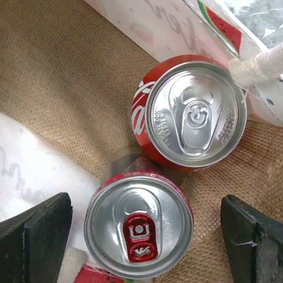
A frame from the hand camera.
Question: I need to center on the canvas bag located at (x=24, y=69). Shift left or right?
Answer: left

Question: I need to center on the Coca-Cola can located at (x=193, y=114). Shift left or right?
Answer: right

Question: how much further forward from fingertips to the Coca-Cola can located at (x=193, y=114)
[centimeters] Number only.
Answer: 3.3

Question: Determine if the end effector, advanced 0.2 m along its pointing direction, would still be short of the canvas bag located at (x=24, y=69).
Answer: no

